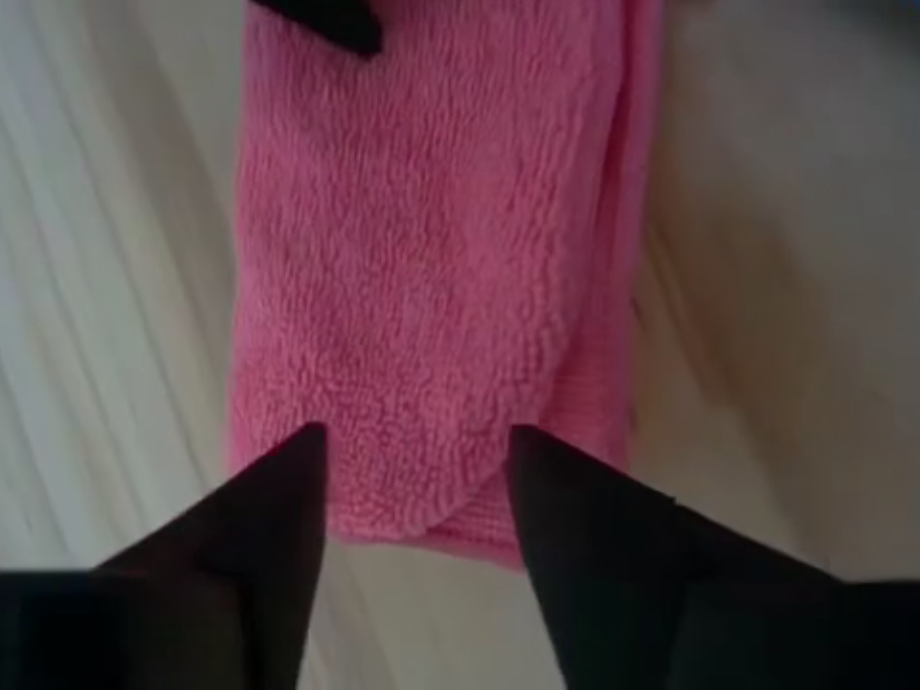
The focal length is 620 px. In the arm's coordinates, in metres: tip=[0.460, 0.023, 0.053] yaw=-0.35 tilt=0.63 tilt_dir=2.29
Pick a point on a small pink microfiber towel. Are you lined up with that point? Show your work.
Small pink microfiber towel: pixel (443, 156)
Spot straight below the gripper: (483, 436)
Error right in the picture ≈ -0.010 m
Error up in the picture ≈ 0.059 m
Picture right, in the arm's axes = (cos(yaw), sin(yaw)) = (cos(-0.35), sin(-0.35)) = (0.939, -0.343)
Picture up, in the arm's axes = (-sin(yaw), cos(yaw)) = (0.343, 0.939)
Move = error right * picture right + error up * picture up = -0.010 * (0.939, -0.343) + 0.059 * (0.343, 0.939) = (0.011, 0.059) m
New position = tip + move = (0.460, 0.023) + (0.011, 0.059) = (0.471, 0.082) m
Length of the move = sqrt(0.011^2 + 0.059^2) = 0.060 m
Lined up (within 0.02 m)? 0.060 >= 0.02, so no
